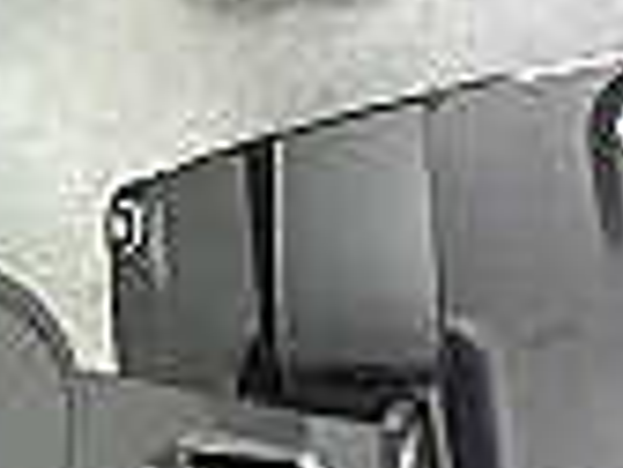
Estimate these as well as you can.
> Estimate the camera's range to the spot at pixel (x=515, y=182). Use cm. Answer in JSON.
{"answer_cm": 51.5}
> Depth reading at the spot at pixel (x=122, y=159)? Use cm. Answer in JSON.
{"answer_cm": 113.0}
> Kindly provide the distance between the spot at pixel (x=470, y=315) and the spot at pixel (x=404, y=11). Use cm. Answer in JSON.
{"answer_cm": 45.0}
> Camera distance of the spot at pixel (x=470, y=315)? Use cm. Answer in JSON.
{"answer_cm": 53.0}
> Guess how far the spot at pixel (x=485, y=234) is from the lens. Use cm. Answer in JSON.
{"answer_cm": 52.7}
